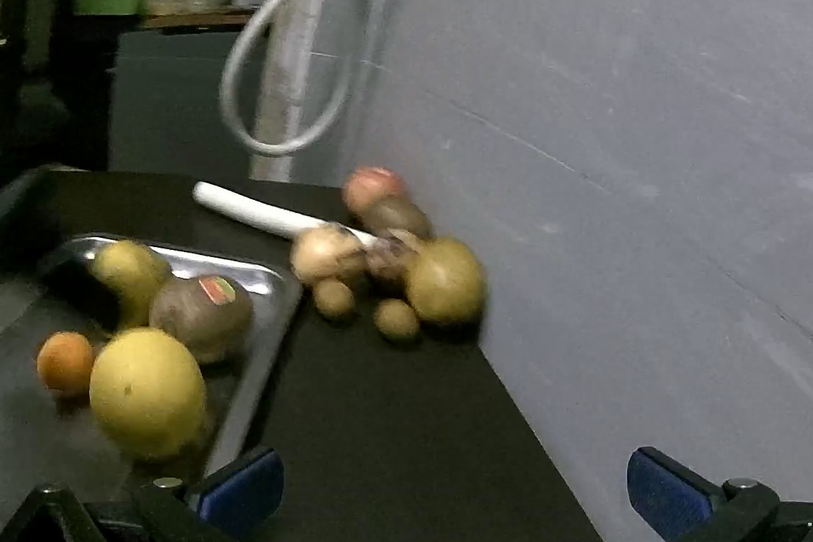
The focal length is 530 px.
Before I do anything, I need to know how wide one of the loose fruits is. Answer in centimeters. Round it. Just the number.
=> 5
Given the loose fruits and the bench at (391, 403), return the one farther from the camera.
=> loose fruits
